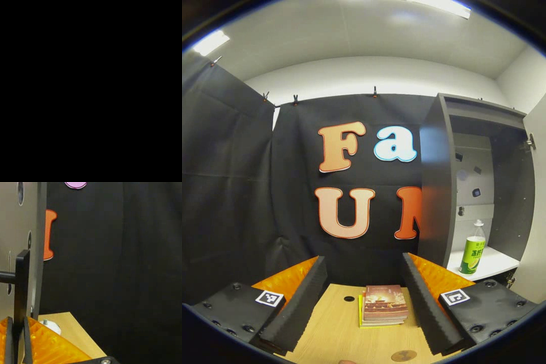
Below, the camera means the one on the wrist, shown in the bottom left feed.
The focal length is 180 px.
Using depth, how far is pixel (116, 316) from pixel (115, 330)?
That's roughly 2.0 in.
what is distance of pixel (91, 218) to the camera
That's 16.2 in.
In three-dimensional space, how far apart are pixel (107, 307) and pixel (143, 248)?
It's about 8.5 in.
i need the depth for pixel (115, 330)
Estimated at 20.1 in.
